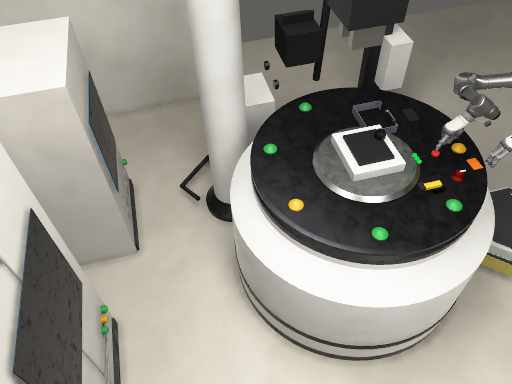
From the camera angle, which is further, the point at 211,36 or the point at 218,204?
the point at 218,204

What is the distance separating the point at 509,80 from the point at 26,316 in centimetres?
236.2

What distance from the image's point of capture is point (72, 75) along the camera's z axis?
2114 millimetres

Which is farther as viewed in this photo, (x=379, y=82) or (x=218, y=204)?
(x=379, y=82)

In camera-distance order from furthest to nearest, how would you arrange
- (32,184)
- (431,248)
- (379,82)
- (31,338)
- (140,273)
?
(379,82) > (140,273) > (32,184) > (431,248) > (31,338)

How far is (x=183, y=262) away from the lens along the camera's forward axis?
2.888m

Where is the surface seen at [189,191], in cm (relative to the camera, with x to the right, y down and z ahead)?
(-48.3, -0.4, 317.0)

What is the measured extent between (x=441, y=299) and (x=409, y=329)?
0.269 meters

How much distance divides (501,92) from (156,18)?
10.097 feet

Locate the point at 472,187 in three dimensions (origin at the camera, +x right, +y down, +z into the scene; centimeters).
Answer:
(101.5, -2.1, 204.8)

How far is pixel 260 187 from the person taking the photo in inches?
82.25

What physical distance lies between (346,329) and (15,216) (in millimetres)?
1542

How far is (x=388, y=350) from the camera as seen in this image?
2362 mm

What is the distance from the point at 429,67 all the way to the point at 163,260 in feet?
10.287

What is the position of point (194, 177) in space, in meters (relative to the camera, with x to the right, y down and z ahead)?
(-0.477, -0.112, 3.385)

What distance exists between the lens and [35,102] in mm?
1946

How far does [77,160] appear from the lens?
224.3 cm

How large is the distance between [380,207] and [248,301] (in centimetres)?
111.2

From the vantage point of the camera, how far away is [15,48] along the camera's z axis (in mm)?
2141

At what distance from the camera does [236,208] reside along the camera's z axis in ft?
7.532

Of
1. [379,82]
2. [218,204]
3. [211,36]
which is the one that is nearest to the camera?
[211,36]

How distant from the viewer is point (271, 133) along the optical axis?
2337 millimetres

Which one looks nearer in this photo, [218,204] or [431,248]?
[431,248]
